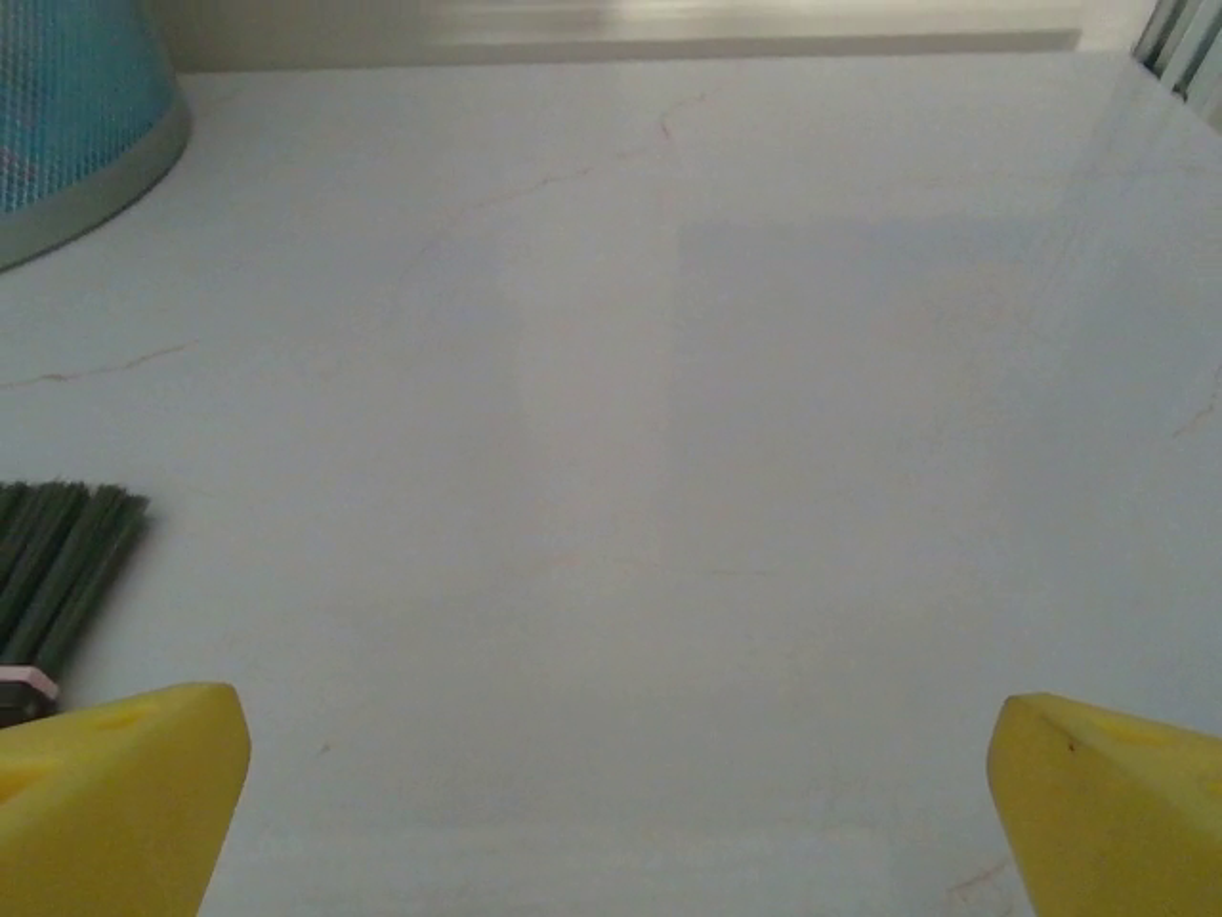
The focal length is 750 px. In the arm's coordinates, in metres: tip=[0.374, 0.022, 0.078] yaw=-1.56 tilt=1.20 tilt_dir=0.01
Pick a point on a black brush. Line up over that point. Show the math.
Black brush: pixel (69, 535)
Where the gripper would land: (618, 862)
Offset right in the picture ~ -0.135 m
Offset up in the picture ~ 0.069 m
Picture right, in the arm's axes = (cos(yaw), sin(yaw)) = (cos(-1.56), sin(-1.56)) = (0.011, -1.000)
Picture up, in the arm's axes = (-sin(yaw), cos(yaw)) = (1.000, 0.011)
Move = offset right * picture right + offset up * picture up = -0.135 * (0.011, -1.000) + 0.069 * (1.000, 0.011) = (0.068, 0.136) m
Target = tip + move = (0.374, 0.022) + (0.068, 0.136) = (0.442, 0.158) m
Distance to move = sqrt(0.068**2 + 0.136**2) = 0.152 m
Lined up to begin with (within 0.02 m)? 0.152 >= 0.02, so no
